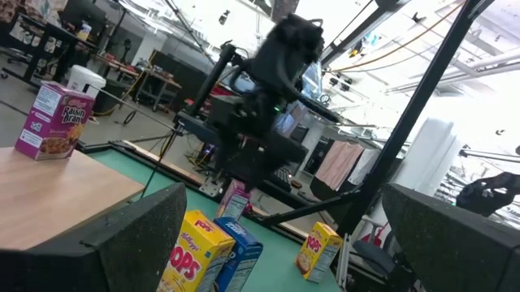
For the log: distance between the pink cereal box at (236, 199) and the pink Raisin Bran box at (62, 106)? Use centimetres. Digits only.

35.2

how long is the thing, the pink Raisin Bran box at (62, 106)
Use centimetres. Digits only.

12.7

